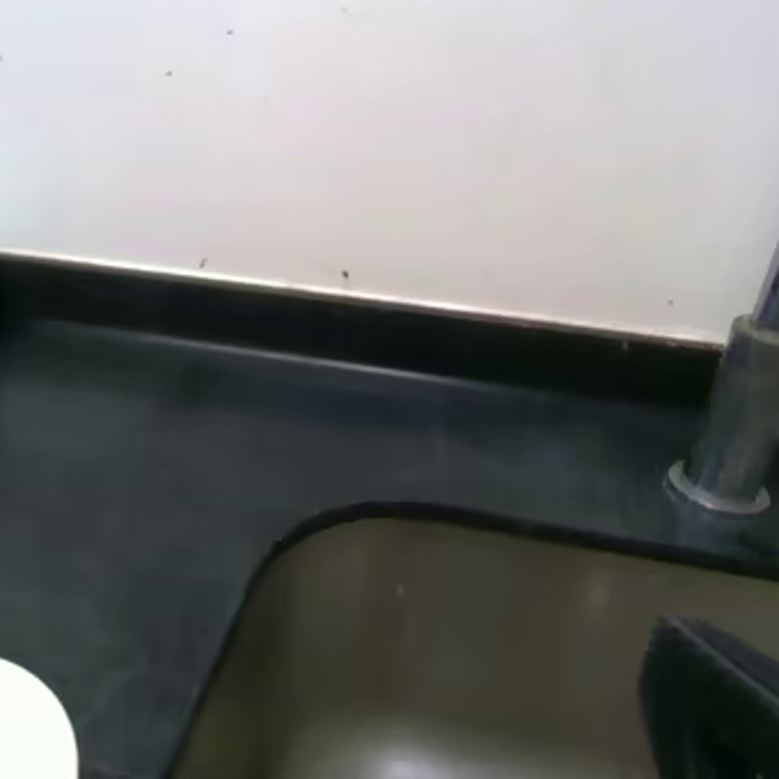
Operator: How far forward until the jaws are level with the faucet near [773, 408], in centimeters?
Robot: 23.3 cm
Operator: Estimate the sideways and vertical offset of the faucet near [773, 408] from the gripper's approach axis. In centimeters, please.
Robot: Right by 22.9 cm; down by 10.8 cm
